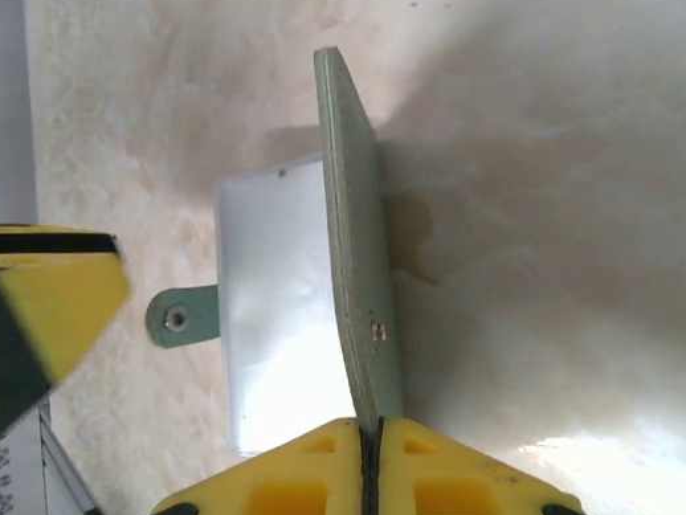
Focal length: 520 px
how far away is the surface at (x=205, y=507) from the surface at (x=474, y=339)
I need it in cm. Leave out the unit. 9.5
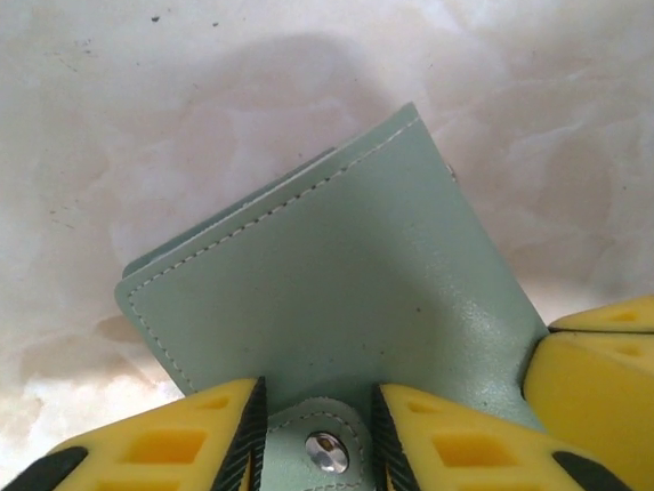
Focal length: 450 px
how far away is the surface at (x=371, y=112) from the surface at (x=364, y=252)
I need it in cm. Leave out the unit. 3.8
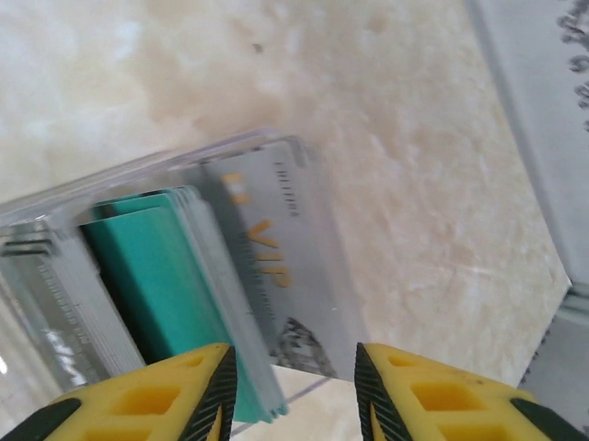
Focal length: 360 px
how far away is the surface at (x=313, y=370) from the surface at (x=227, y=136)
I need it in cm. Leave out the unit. 11.5
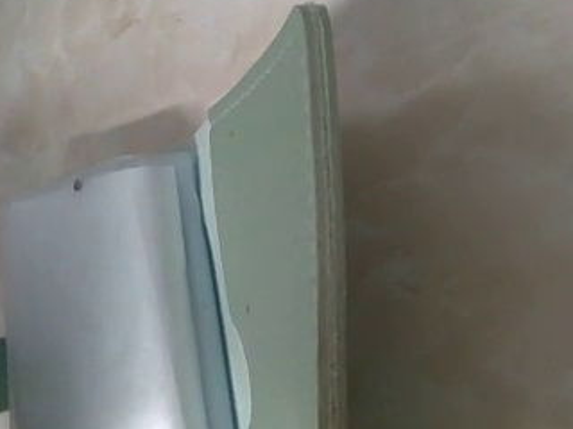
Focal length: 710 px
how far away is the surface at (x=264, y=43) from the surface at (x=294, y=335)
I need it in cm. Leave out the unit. 6.4
